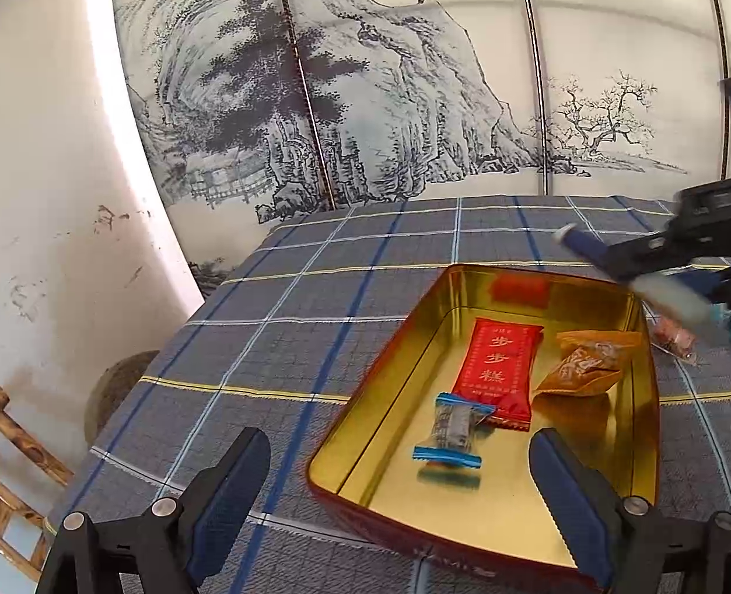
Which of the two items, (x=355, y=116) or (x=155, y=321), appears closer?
(x=355, y=116)

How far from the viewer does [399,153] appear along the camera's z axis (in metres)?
0.738

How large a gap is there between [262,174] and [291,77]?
0.243 m

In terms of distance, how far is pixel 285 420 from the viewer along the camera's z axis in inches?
10.42

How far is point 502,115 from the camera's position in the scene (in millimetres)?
650

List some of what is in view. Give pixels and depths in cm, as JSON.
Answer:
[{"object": "checked worktop", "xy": [296, 311], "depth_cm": 40.8}, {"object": "blue-ended sweet", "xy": [455, 427], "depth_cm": 19.8}, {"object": "tin", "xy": [650, 404], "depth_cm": 14.9}, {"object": "red packet", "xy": [499, 372], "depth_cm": 24.2}, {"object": "orange packet", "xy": [586, 369], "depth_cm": 19.9}]

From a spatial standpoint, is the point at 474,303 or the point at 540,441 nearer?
the point at 540,441

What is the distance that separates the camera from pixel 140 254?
898mm

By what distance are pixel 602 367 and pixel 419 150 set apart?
64.5cm

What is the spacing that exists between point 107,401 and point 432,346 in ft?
2.835

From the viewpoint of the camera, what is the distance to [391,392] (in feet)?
0.819

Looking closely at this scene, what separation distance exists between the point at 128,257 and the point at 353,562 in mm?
1000

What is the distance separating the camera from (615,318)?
25.4 cm

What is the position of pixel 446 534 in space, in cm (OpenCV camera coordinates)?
(4.2, 13.1, 16.4)

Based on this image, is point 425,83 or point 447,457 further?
point 425,83

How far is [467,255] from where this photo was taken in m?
0.438

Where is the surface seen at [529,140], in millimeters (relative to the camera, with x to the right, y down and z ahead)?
(342, -347, 666)

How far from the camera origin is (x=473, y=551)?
0.368ft
